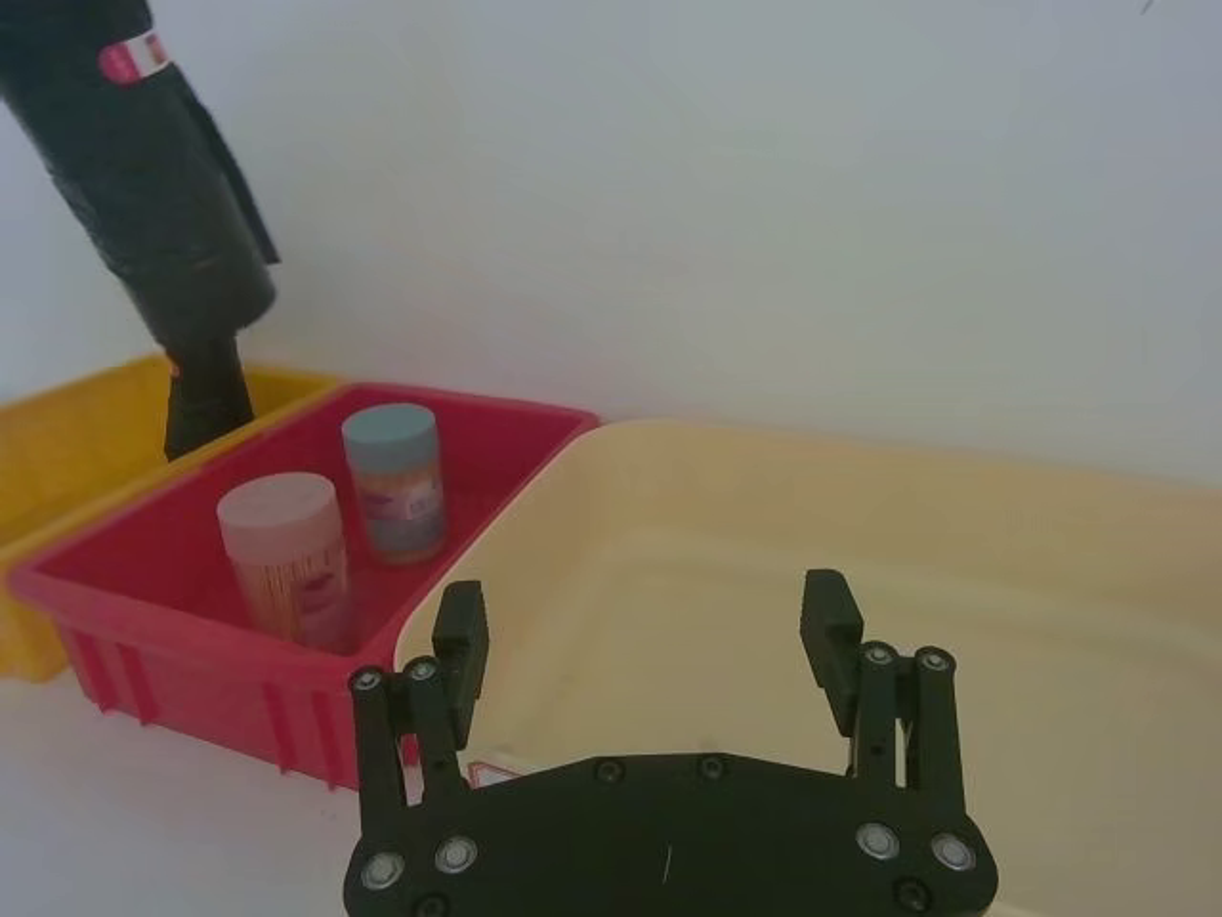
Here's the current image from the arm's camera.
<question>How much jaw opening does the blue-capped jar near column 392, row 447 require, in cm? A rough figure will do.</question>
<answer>4 centimetres.</answer>
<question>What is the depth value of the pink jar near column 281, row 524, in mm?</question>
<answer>315 millimetres.</answer>
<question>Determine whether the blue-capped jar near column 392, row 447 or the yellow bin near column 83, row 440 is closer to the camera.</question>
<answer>The blue-capped jar.</answer>
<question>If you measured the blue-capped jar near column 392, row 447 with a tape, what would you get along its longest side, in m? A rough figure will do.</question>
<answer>0.09 metres.</answer>
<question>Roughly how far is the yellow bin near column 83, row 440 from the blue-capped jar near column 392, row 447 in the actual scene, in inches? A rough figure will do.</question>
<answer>10 inches.</answer>
